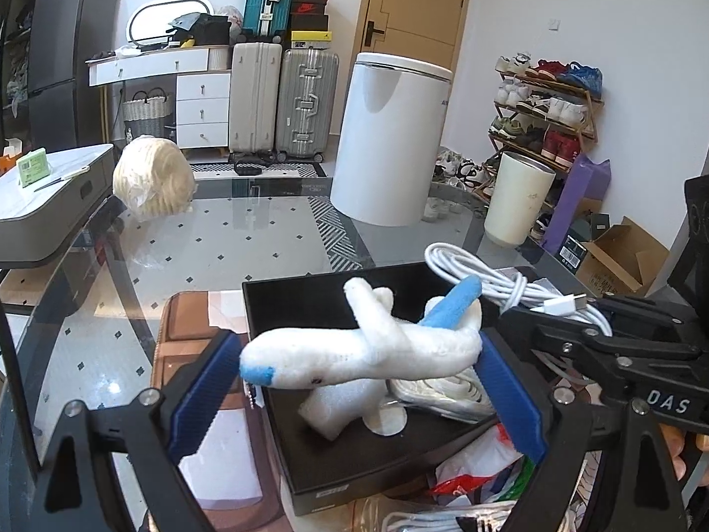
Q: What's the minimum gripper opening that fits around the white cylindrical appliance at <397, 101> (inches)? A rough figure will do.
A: around 5 inches
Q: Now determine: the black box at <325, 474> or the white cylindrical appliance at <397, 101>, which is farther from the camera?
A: the white cylindrical appliance
